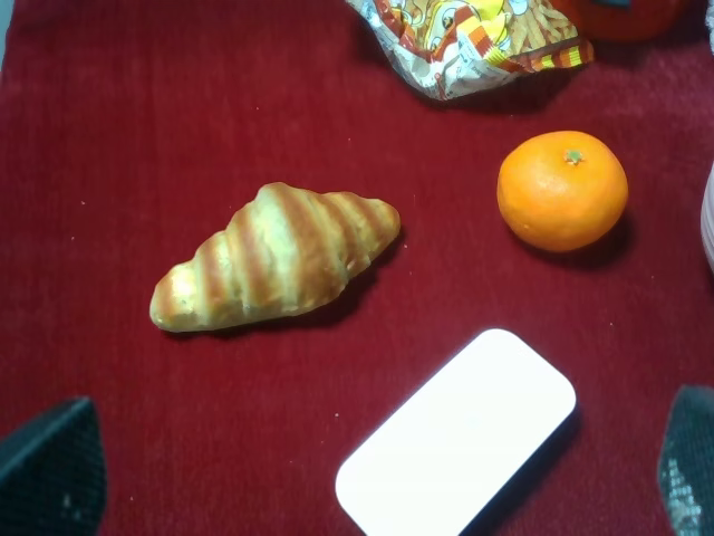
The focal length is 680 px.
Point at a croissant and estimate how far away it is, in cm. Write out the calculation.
Location: (288, 251)
Edge pixels: (202, 329), (353, 194)
Size in pixels = √((353 - 202)² + (329 - 194)²) = 203 px
True size ≈ 11.9 cm
Depth = focal length × true size / size in pixels = 680 × 11.9 / 203 = 39.9 cm
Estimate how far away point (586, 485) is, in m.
0.350
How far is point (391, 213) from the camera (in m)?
0.418
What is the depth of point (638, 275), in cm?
41.8
